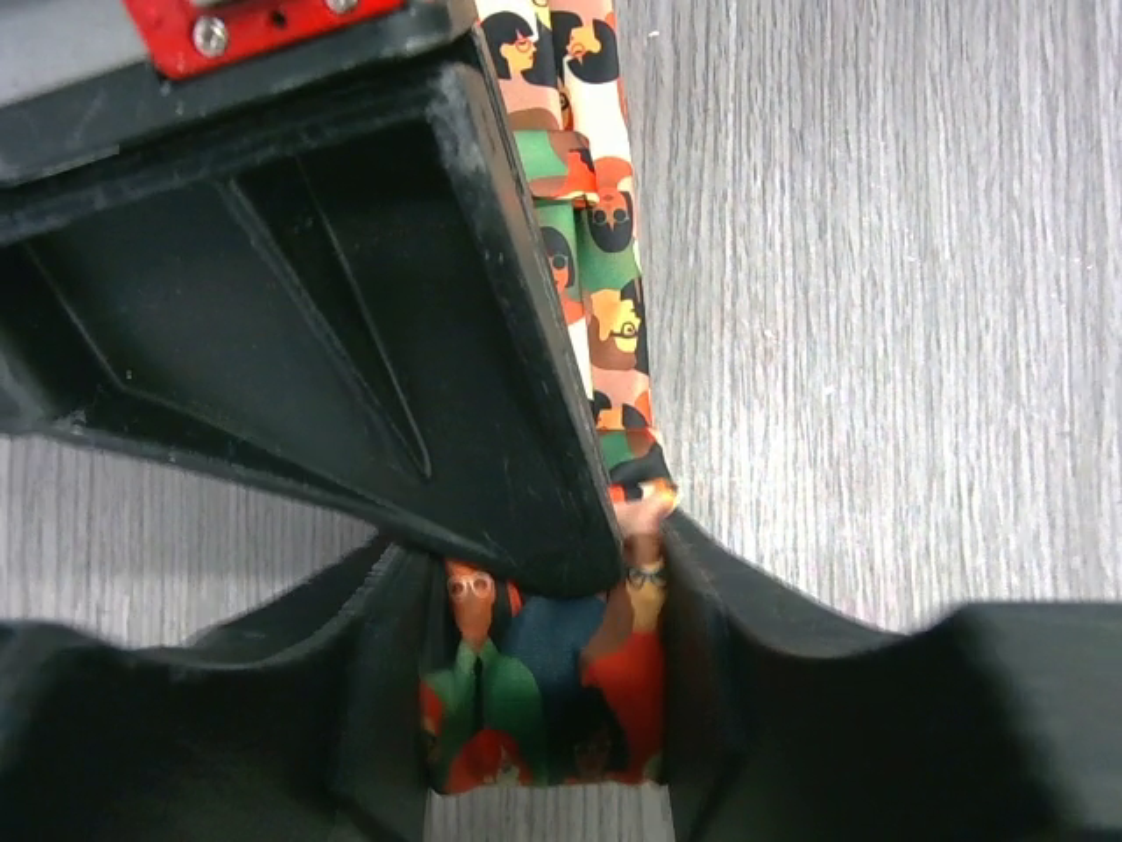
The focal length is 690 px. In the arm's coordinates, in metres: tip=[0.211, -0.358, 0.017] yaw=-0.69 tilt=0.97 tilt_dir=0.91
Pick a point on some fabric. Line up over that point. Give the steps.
Fabric: pixel (539, 688)
Where the gripper would land: (547, 509)
Gap right in the image ≈ 0.001 m
Gap up in the image ≈ -0.026 m
Image right, in the arm's axes = (cos(yaw), sin(yaw)) = (cos(-0.69), sin(-0.69)) = (0.771, -0.637)
Image up, in the arm's axes = (-sin(yaw), cos(yaw)) = (0.637, 0.771)
Move = gap right × image right + gap up × image up = 0.001 × (0.771, -0.637) + (-0.026) × (0.637, 0.771) = (-0.016, -0.021) m
Target = tip + move = (0.211, -0.358) + (-0.016, -0.021) = (0.195, -0.379) m
Length of the move = √((-0.016)² + (-0.021)²) = 0.026 m
Lined up already (within 0.02 m)? 0.026 ≥ 0.02, so no
